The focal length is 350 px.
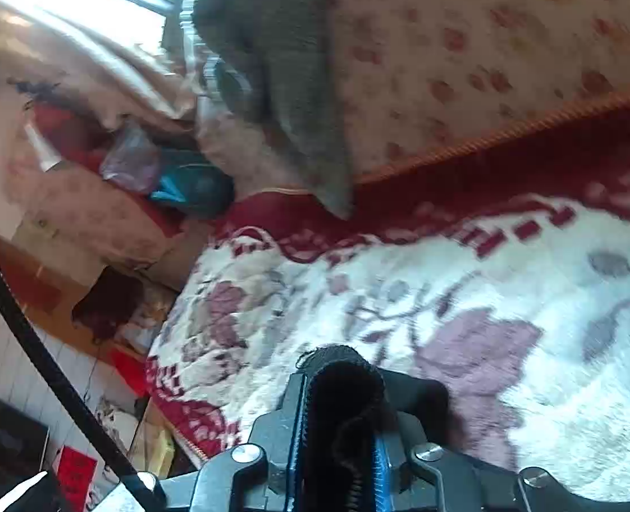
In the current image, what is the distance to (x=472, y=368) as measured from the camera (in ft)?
0.617

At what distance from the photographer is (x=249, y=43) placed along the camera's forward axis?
45.2 cm

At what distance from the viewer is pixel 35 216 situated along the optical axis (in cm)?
148.9

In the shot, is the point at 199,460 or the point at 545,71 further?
the point at 199,460

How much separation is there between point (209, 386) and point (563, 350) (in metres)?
0.549

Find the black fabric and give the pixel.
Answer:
[339,439]

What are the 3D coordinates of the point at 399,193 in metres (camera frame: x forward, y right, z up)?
(0.428, 0.105, 0.080)

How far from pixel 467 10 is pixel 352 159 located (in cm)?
26.9

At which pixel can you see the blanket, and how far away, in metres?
(554, 319), 0.160 metres

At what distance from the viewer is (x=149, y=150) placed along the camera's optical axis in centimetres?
96.4

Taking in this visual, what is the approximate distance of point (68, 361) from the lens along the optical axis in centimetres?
162.3

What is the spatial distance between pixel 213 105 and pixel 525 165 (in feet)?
2.316

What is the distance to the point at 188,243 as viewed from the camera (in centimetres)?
149.9

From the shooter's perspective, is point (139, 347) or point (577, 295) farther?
point (139, 347)

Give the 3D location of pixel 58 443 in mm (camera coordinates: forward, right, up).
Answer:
(1466, -1578, -1064)

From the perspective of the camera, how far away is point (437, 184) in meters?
0.371

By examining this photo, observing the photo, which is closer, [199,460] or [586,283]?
[586,283]

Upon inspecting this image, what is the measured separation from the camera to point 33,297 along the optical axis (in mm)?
1566

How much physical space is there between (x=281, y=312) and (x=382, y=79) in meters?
0.383
